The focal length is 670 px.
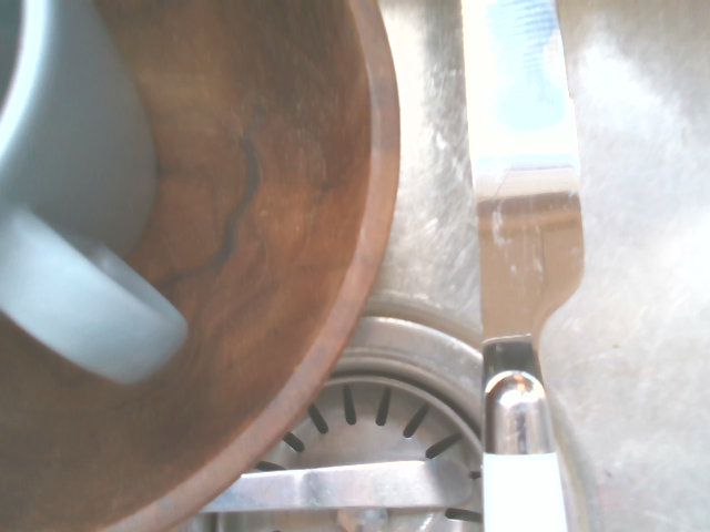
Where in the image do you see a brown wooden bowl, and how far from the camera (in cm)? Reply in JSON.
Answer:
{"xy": [277, 222], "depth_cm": 16.6}

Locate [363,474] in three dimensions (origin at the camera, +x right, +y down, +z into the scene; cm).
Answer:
(0.2, 5.2, 16.5)

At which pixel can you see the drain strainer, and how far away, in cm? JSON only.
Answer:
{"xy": [377, 443], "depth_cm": 17.0}

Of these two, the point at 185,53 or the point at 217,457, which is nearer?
the point at 217,457

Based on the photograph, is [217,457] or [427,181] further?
[427,181]

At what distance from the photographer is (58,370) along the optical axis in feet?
0.537

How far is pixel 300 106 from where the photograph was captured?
0.163 metres

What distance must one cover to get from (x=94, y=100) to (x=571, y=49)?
0.397ft

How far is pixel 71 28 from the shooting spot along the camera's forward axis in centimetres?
9.9

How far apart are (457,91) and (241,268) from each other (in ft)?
0.236

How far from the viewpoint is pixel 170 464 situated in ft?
0.437

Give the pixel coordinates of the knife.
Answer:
(527, 222)

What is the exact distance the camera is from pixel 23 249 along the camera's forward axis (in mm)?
91

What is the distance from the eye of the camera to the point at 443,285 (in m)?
0.167

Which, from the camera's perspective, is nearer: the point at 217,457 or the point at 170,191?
the point at 217,457

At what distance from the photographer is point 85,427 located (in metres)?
0.156

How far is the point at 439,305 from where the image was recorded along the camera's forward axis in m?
0.169

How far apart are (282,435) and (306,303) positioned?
32mm

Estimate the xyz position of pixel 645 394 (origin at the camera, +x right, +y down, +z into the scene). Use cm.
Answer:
(7.0, 3.3, 16.5)

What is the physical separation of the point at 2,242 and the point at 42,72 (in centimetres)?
2.3
